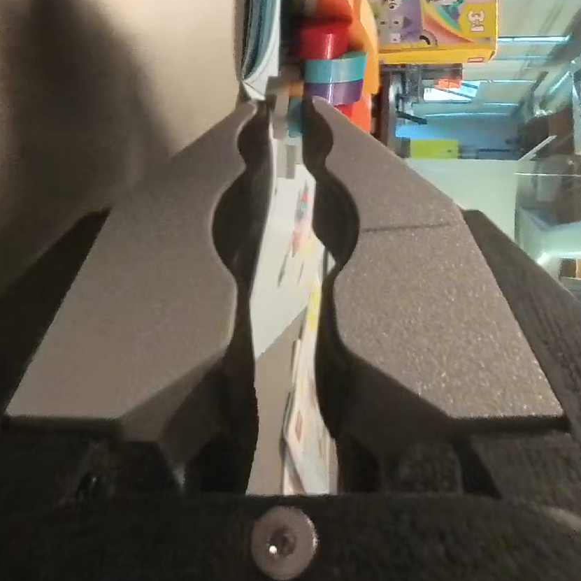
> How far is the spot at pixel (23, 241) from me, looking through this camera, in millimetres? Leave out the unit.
103
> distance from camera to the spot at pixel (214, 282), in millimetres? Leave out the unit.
84
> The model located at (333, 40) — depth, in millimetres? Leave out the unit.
133
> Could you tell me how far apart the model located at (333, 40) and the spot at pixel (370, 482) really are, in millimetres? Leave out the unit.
605
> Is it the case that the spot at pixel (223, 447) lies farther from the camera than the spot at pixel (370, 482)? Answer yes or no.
No.
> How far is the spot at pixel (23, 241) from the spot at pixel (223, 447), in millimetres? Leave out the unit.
138
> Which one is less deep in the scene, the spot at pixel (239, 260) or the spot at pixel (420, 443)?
spot at pixel (420, 443)
